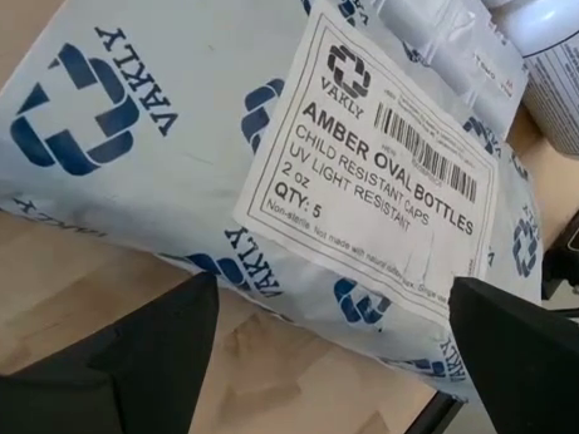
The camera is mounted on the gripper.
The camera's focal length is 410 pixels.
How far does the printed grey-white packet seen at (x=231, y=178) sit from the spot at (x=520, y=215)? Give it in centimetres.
About 13.5 centimetres.
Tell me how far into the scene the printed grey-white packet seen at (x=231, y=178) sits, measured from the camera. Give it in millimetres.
About 99 millimetres.
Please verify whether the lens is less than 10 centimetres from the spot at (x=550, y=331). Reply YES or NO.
YES.
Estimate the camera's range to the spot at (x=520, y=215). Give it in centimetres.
About 17.2 centimetres.
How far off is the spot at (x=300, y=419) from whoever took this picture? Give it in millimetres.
About 164 millimetres.
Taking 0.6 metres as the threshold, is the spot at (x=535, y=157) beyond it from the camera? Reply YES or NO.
NO.
